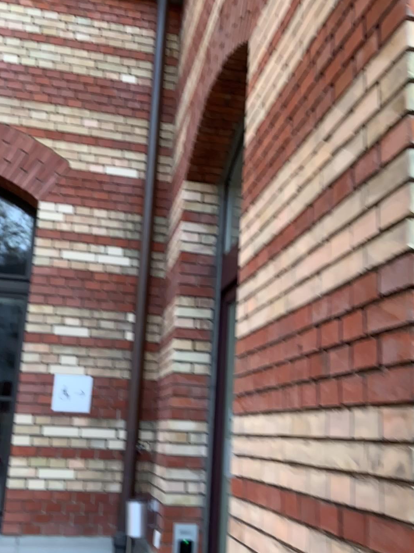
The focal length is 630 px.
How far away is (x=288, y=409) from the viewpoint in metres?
1.72

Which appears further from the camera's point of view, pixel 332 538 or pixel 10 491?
pixel 10 491

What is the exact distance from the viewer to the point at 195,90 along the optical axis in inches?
150

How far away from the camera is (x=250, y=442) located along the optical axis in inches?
78.6

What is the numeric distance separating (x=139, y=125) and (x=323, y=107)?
11.2ft

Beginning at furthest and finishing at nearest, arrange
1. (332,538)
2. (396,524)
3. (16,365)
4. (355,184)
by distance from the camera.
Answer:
(16,365)
(355,184)
(332,538)
(396,524)

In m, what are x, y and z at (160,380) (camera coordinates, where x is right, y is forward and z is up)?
(-0.30, 3.91, -0.65)

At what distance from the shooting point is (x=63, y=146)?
4.78 metres

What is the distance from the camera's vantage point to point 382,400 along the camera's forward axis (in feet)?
4.05

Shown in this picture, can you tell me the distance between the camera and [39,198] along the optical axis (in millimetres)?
4648

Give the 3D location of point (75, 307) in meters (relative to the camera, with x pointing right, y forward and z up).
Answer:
(-0.96, 4.51, -0.22)

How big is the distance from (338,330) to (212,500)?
250cm

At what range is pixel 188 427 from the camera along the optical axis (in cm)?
371

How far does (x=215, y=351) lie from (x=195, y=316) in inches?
10.3

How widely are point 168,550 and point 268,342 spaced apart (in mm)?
2167

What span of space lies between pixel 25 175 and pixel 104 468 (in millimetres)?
2212

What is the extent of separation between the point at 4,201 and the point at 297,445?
376 cm

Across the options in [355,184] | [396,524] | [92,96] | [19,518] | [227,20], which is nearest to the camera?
[396,524]

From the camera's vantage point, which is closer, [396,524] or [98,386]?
[396,524]

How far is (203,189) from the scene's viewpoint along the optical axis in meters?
4.14

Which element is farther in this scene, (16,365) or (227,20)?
(16,365)

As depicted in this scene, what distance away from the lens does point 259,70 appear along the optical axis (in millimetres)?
2450

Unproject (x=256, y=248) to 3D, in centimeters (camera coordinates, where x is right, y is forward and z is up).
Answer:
(18, 224, 10)
